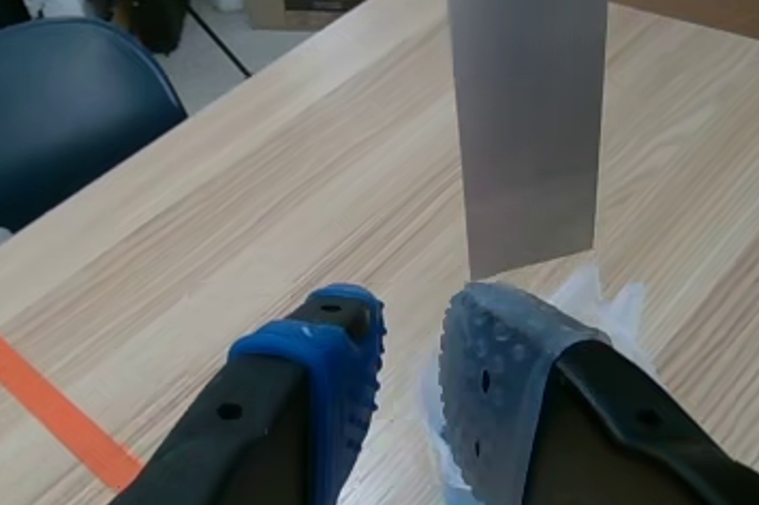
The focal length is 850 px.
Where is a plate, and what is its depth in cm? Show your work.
Location: (522, 37)
Edges: (452, 40), (606, 40)
Apparent size = 606 − 452 = 154 px
Actual size ≈ 4.6 cm
Distance = focal length × actual size / apparent size = 850 × 4.6 / 154 = 25.4 cm
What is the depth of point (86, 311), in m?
0.52
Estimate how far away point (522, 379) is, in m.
0.12
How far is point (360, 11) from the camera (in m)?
0.73
